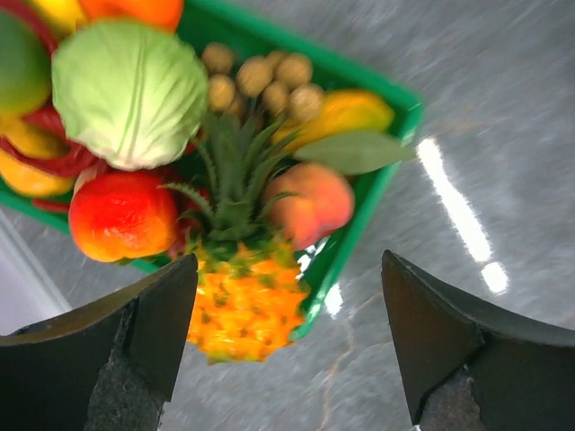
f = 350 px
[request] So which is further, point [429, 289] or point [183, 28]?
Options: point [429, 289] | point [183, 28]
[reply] point [183, 28]
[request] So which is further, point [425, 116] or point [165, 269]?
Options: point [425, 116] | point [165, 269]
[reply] point [425, 116]
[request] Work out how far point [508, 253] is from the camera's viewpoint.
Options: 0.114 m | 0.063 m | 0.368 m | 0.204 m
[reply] 0.368 m
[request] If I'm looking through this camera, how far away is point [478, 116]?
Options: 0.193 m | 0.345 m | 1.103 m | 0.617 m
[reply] 0.345 m
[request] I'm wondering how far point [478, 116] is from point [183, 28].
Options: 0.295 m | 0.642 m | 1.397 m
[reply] 0.295 m
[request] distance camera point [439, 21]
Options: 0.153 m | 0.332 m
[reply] 0.332 m
